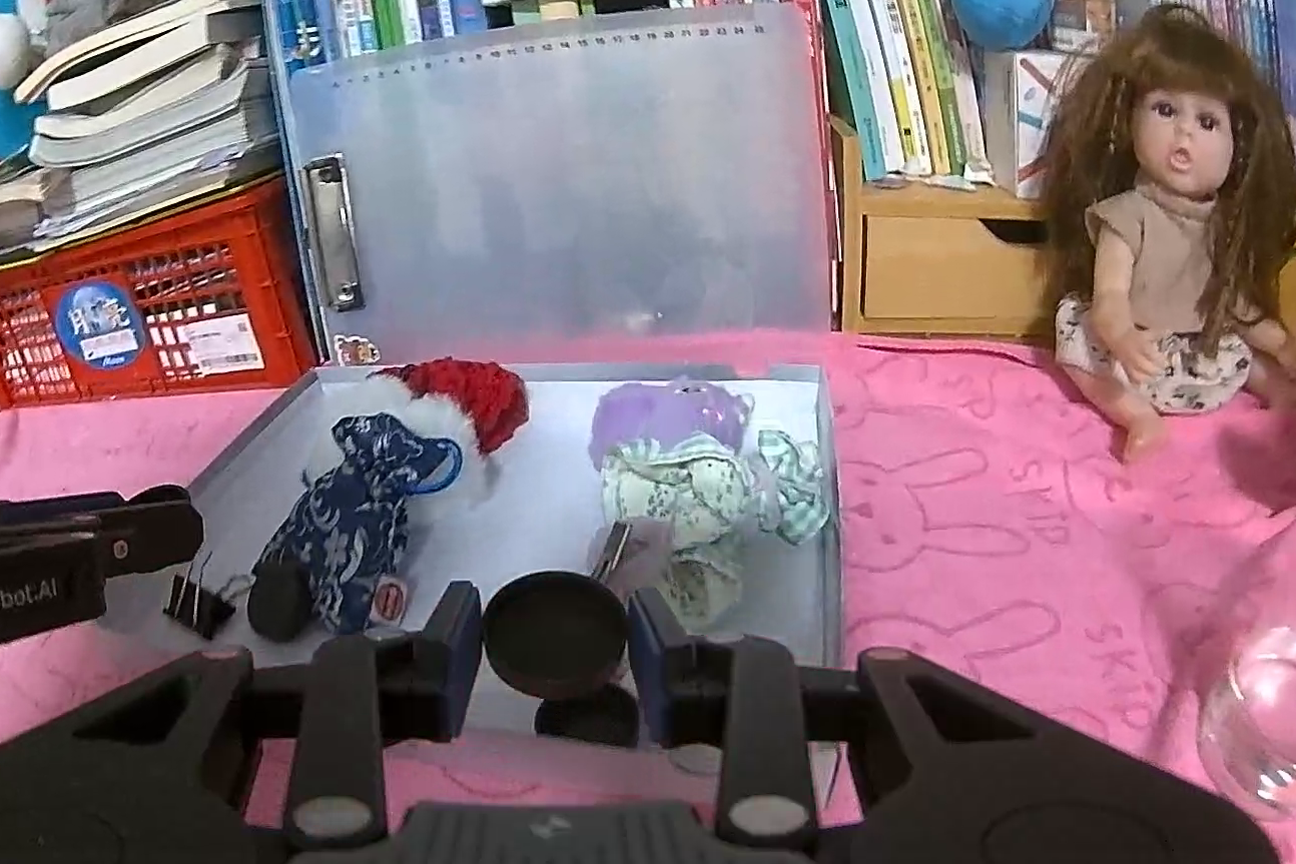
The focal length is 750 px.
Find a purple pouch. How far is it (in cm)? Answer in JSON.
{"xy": [662, 412], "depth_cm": 34.2}
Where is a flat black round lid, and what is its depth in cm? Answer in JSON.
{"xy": [556, 638], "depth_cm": 14.1}
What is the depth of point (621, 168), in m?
0.425
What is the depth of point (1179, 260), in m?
0.305
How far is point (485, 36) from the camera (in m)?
0.397
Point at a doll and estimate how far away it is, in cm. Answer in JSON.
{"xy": [1163, 237], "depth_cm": 30.5}
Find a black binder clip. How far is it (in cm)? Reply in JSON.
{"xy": [195, 593], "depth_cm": 29.8}
